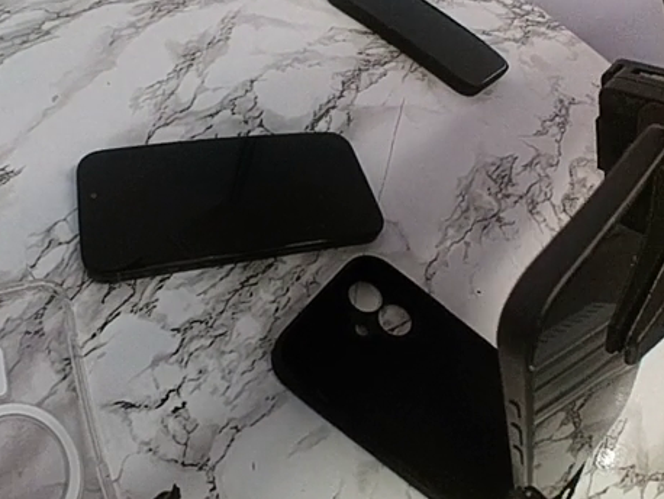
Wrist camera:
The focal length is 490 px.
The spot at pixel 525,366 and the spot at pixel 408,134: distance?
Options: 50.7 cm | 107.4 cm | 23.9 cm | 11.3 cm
23.9 cm
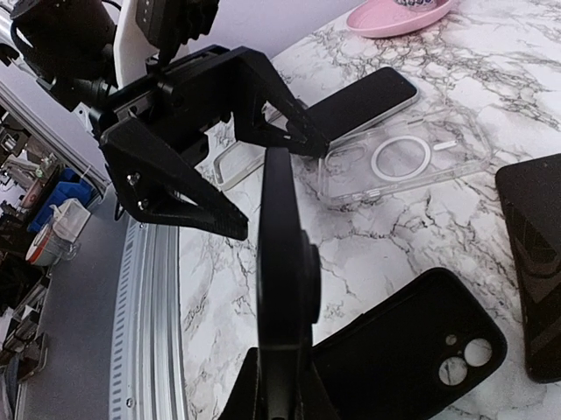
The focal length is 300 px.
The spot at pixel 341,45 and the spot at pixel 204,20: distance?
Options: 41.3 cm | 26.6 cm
41.3 cm
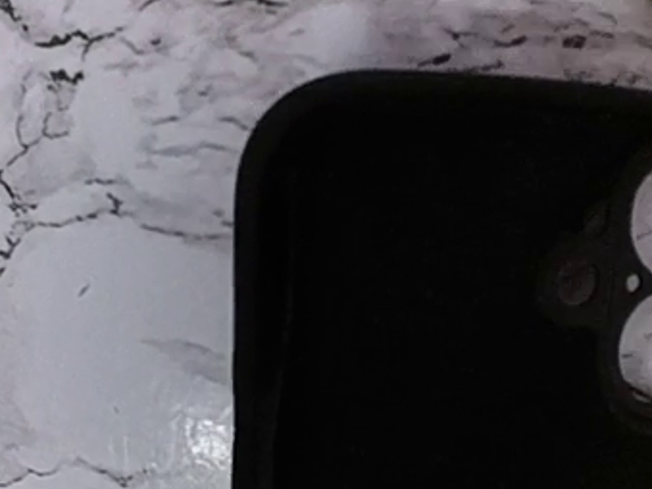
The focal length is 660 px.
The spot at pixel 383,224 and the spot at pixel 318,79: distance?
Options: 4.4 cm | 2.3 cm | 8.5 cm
2.3 cm
